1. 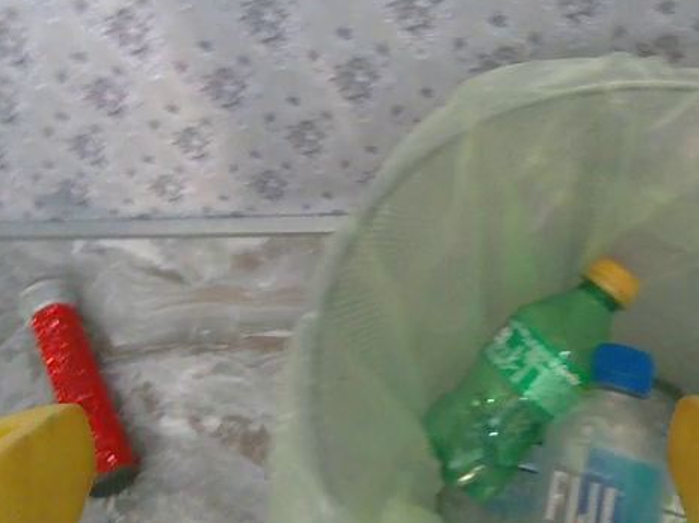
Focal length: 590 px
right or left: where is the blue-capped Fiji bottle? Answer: right
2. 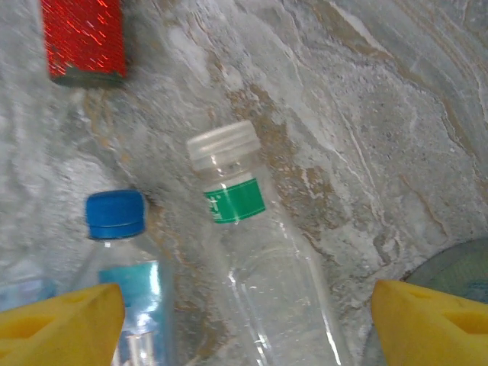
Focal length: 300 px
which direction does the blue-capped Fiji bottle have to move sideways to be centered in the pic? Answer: right
